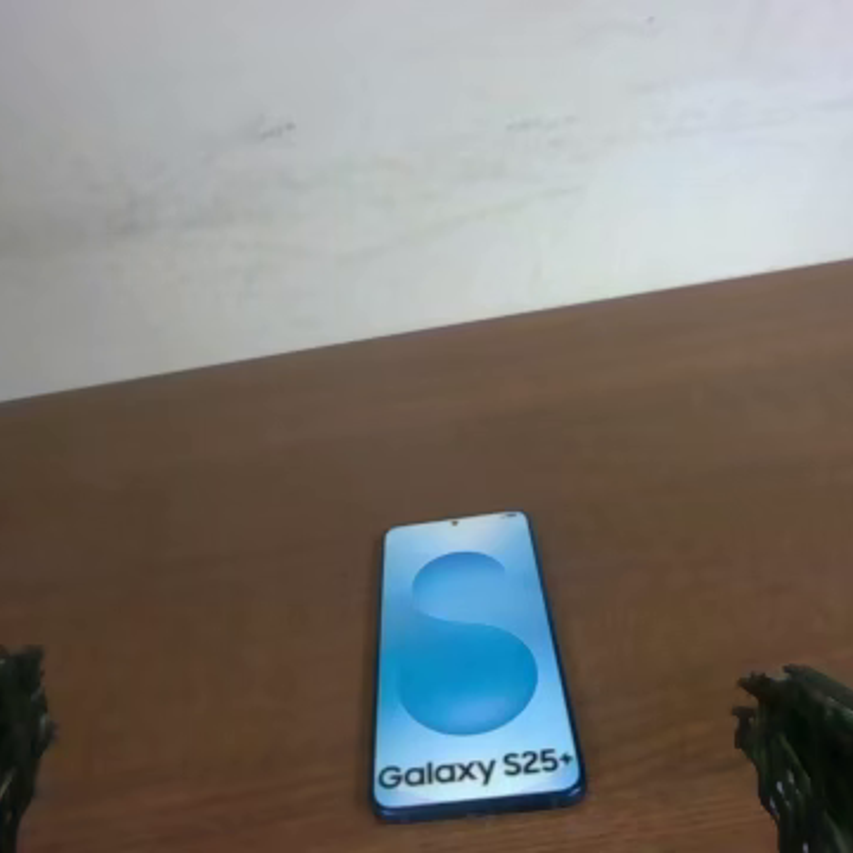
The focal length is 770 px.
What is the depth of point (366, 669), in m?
0.33
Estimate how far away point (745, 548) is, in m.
0.35
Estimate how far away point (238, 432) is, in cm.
52.5
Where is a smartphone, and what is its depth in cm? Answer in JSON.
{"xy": [475, 735], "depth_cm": 28.2}
